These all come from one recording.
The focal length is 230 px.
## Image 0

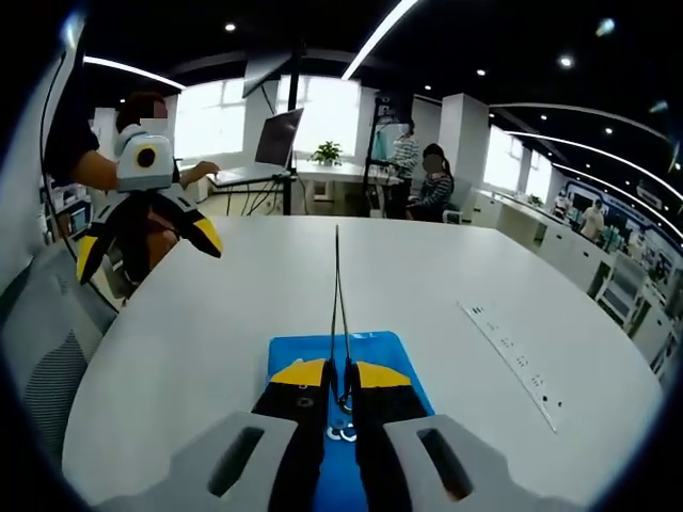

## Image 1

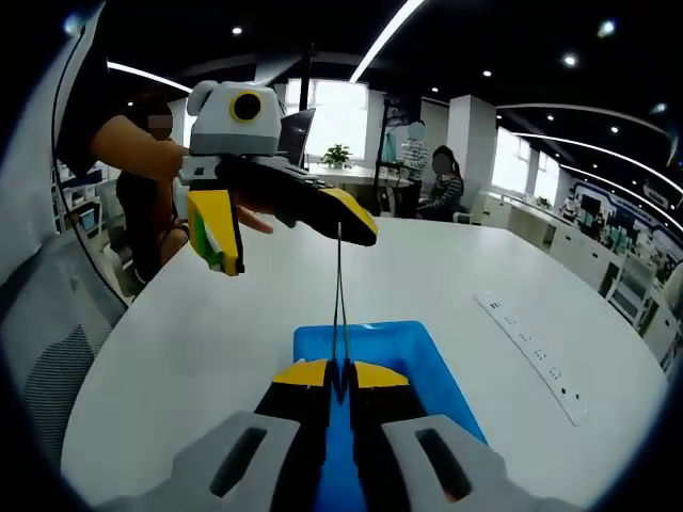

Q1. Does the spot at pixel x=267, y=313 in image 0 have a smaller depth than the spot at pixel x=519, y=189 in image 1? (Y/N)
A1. Y.

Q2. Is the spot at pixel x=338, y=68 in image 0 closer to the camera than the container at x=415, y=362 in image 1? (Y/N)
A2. N.

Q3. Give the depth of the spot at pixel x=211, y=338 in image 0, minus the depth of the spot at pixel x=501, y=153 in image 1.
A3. -133.3 inches.

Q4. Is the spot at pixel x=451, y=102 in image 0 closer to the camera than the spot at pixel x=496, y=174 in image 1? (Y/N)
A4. Y.

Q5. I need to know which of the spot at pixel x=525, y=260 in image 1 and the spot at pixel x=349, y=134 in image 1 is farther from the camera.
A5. The spot at pixel x=349, y=134 in image 1.

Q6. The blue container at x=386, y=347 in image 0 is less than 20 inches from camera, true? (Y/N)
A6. Y.

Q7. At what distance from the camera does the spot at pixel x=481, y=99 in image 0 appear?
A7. 110.4 inches.

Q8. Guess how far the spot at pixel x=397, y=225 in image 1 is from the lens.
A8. 26.1 inches.

